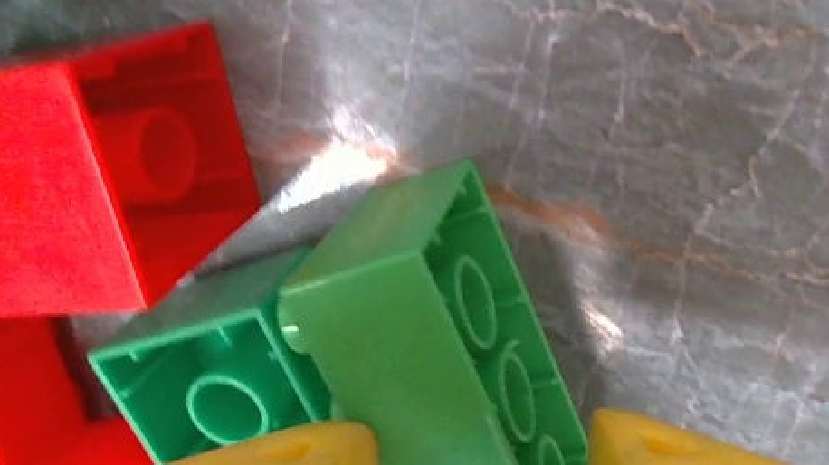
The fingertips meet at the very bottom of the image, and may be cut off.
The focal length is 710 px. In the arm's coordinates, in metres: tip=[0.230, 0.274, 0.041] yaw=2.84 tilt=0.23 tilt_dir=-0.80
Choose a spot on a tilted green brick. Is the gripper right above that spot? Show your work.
Tilted green brick: pixel (431, 348)
Going straight down, the gripper lands at: (478, 442)
Error right in the picture ≈ -0.005 m
Error up in the picture ≈ 0.017 m
Picture right, in the arm's axes = (cos(yaw), sin(yaw)) = (cos(2.84), sin(2.84)) = (-0.955, 0.297)
Picture up, in the arm's axes = (-sin(yaw), cos(yaw)) = (-0.297, -0.955)
Move = error right × picture right + error up × picture up = -0.005 × (-0.955, 0.297) + 0.017 × (-0.297, -0.955) = (0.000, -0.018) m
Target = tip + move = (0.230, 0.274) + (0.000, -0.018) = (0.230, 0.256) m
Distance to move = √(0.000² + (-0.018)²) = 0.018 m
Lined up (within 0.02 m)? 0.018 < 0.02, so yes
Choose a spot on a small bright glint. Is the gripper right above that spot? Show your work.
Small bright glint: pixel (343, 147)
Going straight down, the gripper lands at: (478, 442)
Error right in the picture ≈ -0.027 m
Error up in the picture ≈ 0.032 m
Picture right, in the arm's axes = (cos(yaw), sin(yaw)) = (cos(2.84), sin(2.84)) = (-0.955, 0.297)
Picture up, in the arm's axes = (-sin(yaw), cos(yaw)) = (-0.297, -0.955)
Move = error right × picture right + error up × picture up = -0.027 × (-0.955, 0.297) + 0.032 × (-0.297, -0.955) = (0.016, -0.039) m
Target = tip + move = (0.230, 0.274) + (0.016, -0.039) = (0.246, 0.235) m
Distance to move = √(0.016² + (-0.039)²) = 0.042 m
Lined up (within 0.02 m)? 0.042 ≥ 0.02, so no
